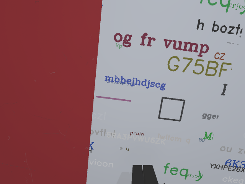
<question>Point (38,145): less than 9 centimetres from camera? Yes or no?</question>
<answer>no</answer>
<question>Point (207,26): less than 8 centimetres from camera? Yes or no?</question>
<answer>no</answer>
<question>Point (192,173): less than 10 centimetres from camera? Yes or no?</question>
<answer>no</answer>
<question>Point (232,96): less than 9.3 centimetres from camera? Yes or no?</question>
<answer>no</answer>
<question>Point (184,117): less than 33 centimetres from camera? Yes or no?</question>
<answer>yes</answer>
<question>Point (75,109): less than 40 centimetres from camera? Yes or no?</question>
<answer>yes</answer>
